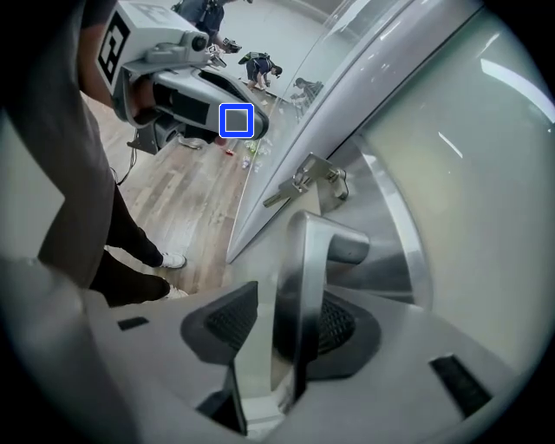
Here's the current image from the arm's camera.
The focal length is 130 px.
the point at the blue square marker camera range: 0.110 meters
